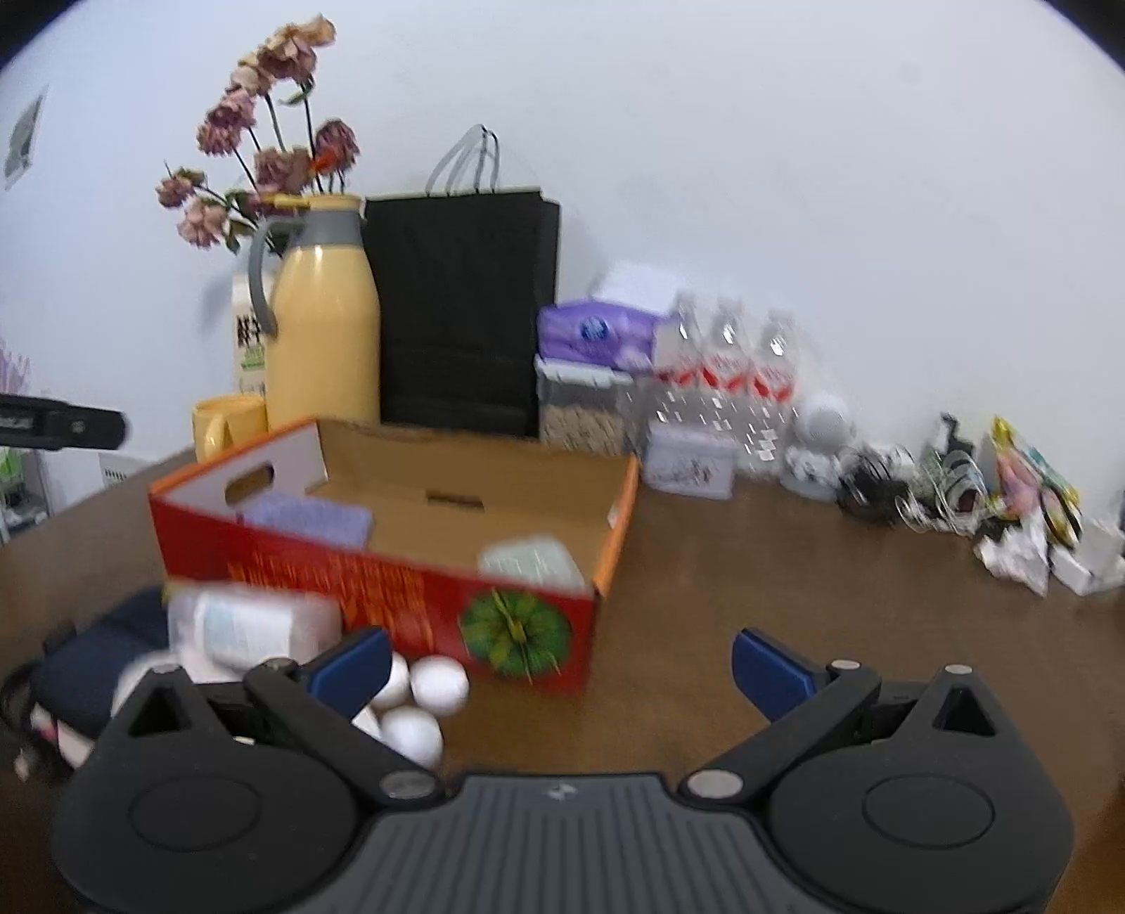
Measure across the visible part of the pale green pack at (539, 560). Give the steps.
Physical size ≈ 5.9 cm
Edges: (483, 549), (578, 569)
Apparent size = √((578 − 483)² + (569 − 549)²) = 97 px
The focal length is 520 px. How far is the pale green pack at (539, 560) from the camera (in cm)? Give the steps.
Distance = focal length × physical size / apparent size = 520 × 5.9 / 97 = 31.6 cm
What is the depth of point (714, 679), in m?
0.295
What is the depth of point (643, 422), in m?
0.617
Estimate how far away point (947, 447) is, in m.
0.574
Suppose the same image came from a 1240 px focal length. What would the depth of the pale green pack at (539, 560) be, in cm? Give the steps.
Distance = focal length × physical size / apparent size = 1240 × 5.9 / 97 = 75.4 cm
